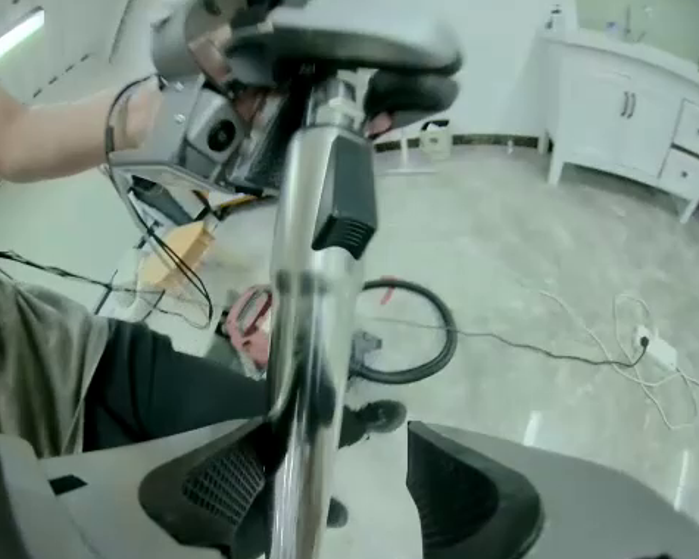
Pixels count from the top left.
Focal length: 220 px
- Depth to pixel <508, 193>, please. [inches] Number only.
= 43.8
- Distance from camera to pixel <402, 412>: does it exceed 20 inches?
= yes
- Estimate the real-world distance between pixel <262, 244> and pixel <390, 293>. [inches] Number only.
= 47.8
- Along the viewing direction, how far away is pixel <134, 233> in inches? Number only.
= 83.4
